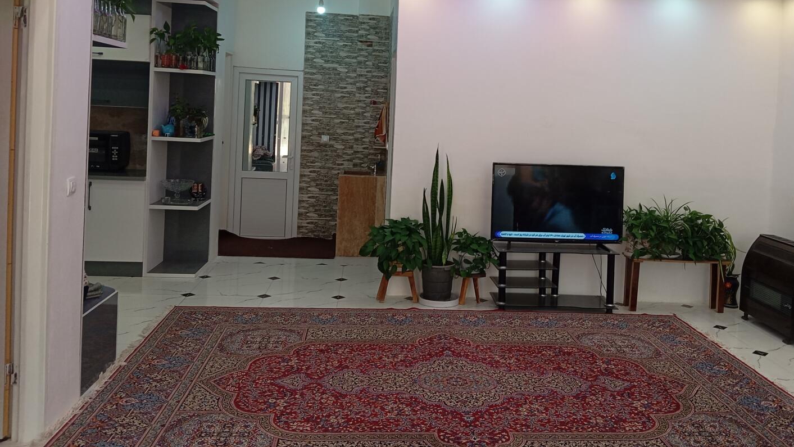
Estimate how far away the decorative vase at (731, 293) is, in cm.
643.0
